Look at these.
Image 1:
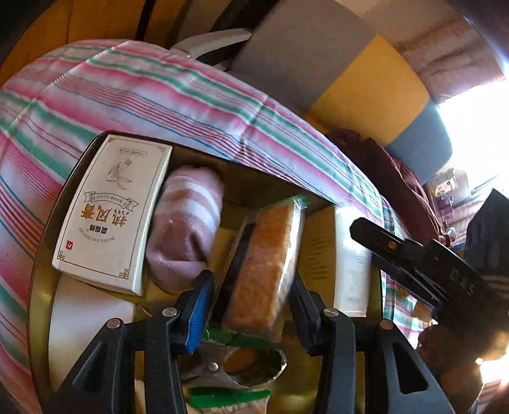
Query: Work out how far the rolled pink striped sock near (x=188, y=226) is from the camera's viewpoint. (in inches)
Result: about 4.1 in
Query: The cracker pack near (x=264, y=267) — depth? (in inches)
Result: about 4.0 in
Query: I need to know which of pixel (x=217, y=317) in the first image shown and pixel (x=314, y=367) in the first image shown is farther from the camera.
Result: pixel (x=314, y=367) in the first image shown
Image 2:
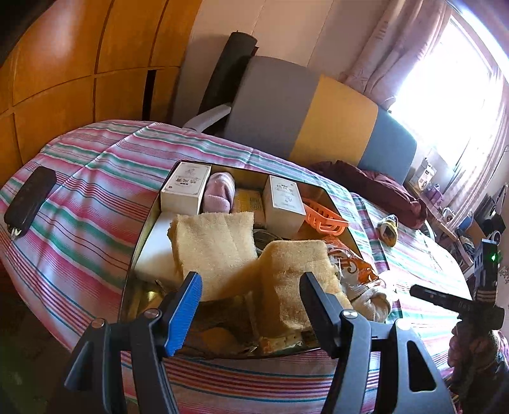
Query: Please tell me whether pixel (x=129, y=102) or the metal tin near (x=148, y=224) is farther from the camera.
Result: pixel (x=129, y=102)
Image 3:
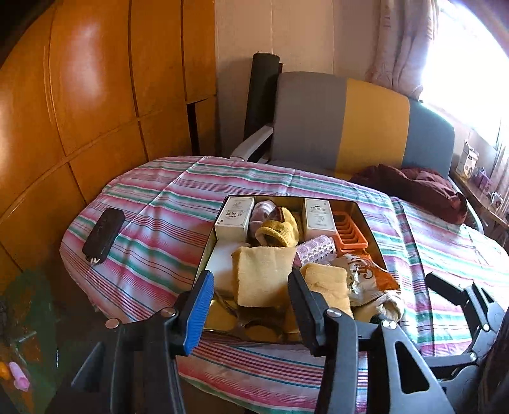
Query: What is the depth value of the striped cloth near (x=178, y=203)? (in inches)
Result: about 17.3 in
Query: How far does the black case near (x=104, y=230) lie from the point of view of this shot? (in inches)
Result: about 13.7 in
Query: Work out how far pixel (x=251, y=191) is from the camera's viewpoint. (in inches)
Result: about 19.1 in
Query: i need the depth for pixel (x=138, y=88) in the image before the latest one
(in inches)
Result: about 27.4 in
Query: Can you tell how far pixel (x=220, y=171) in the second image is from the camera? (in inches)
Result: about 12.2 in
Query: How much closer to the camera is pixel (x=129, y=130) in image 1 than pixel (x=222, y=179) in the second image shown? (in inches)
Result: 4.7 in
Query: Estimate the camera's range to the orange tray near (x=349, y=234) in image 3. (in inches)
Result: about 12.4 in
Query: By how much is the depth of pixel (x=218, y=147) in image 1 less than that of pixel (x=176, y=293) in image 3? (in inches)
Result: 3.1 in
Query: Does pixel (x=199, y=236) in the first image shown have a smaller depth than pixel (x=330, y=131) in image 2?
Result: yes
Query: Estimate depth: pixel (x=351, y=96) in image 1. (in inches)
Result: about 22.9 in
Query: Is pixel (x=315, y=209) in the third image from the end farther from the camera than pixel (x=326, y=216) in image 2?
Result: no
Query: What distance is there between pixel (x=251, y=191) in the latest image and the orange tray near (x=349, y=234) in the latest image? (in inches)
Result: about 10.3 in
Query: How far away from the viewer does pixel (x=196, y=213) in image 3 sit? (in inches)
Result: about 16.4 in
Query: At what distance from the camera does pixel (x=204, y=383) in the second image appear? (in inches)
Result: about 5.2 in
